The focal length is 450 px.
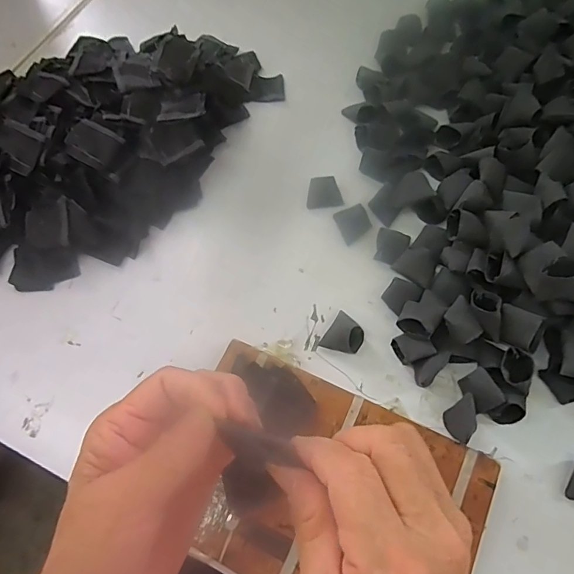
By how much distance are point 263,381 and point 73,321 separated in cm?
22.7

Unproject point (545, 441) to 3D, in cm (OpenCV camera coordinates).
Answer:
(23.8, 14.2, 41.1)

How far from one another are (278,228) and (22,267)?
11.58 inches

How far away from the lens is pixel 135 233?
1.679 feet

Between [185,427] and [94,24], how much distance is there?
0.744 m

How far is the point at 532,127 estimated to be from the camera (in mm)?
505

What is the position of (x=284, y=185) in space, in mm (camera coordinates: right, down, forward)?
(-3, -124, 547)

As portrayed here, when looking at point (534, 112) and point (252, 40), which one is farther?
point (252, 40)

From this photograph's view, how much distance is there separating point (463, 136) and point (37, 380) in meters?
0.543

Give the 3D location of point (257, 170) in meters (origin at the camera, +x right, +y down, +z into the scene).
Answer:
(-0.037, -0.146, 0.560)

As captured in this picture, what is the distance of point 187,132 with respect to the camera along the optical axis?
51.2 cm

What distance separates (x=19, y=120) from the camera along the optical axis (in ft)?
1.630

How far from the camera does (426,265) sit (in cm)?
47.5

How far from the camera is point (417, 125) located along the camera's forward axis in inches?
21.58

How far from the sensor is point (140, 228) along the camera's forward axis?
1.685 feet

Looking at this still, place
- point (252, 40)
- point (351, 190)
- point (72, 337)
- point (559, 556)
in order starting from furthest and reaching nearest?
point (252, 40), point (351, 190), point (72, 337), point (559, 556)

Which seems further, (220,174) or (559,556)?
(220,174)

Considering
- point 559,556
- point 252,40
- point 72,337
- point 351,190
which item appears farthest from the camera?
point 252,40

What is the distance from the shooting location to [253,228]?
52.9cm

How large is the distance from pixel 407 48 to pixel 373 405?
1.626 feet

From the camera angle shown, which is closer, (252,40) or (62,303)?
(62,303)

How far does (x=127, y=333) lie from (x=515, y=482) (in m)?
0.402

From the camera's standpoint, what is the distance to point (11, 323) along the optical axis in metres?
0.488
